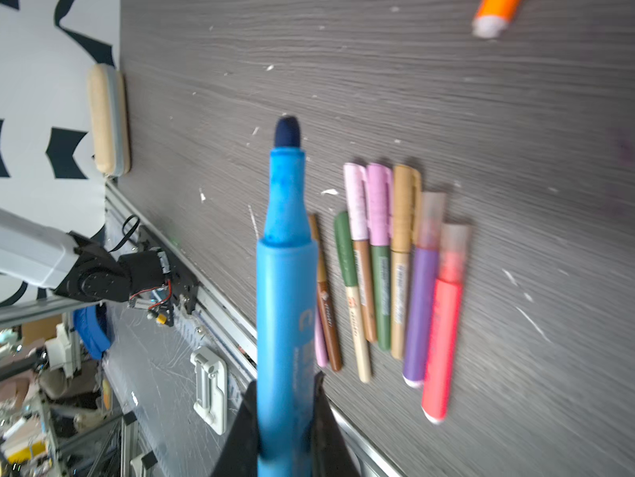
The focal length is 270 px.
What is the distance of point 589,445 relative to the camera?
16.7 centimetres

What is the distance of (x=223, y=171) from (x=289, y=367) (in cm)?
30.4

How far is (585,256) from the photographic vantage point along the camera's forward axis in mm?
159

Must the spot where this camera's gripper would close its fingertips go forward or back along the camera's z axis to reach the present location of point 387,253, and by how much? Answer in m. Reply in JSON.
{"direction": "forward", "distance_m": 0.117}

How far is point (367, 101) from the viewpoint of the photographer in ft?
0.699

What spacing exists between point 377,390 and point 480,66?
0.232 metres

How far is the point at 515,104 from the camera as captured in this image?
0.549ft

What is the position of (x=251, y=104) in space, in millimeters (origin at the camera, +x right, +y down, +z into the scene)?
(-73, -135, 283)

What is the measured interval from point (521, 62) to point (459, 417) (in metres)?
0.214

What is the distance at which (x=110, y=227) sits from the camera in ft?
1.907

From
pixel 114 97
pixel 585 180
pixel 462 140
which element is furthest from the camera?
pixel 114 97

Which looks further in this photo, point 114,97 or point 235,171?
point 114,97

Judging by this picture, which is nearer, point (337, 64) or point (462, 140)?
point (462, 140)

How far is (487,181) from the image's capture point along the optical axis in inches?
7.02

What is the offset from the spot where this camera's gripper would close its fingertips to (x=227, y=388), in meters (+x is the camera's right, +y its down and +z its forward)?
(-0.115, 0.147, 0.270)

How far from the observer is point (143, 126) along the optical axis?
0.432 metres

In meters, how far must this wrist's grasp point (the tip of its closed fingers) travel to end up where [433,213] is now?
0.144

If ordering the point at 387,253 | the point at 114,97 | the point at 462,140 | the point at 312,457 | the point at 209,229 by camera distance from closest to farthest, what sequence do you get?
1. the point at 312,457
2. the point at 462,140
3. the point at 387,253
4. the point at 209,229
5. the point at 114,97

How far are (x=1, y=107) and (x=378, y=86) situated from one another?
2.086 feet

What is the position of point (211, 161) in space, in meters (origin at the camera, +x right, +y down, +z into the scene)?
(-0.140, -0.093, 0.335)

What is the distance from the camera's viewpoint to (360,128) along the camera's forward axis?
0.719ft

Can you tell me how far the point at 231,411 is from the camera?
364mm

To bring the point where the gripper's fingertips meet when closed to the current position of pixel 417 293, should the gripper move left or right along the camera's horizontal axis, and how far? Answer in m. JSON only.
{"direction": "right", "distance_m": 0.081}

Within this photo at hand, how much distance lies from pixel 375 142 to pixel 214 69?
8.99 inches

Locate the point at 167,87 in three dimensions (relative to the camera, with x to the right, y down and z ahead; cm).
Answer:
(-22.4, -21.0, 37.4)

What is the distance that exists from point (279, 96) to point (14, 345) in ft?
4.269
